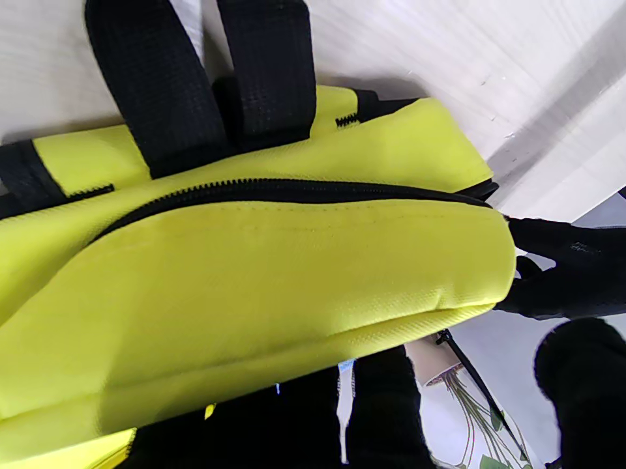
The spot at (36, 21) is less than 40 mm from camera, true?
No.
Is the spot at (527, 150) nearer to the point the photo was taken from than the spot at (450, 68)?
No.
Along the viewing direction, how far away is the spot at (15, 135) (millimetres)? No need to be exact.
Approx. 102 mm.
the spot at (488, 138) further than 300 mm from cam
No.
Compute the norm of the vector from the spot at (527, 150) to the spot at (450, 68). [millimetres] No need to be exact.
Approx. 162 mm.
Depth estimate for the spot at (9, 115), please. [millimetres] No need to be exact.
Approx. 97 mm.
depth of the spot at (40, 33)
[millimetres] No need to be exact.
Approx. 86 mm.
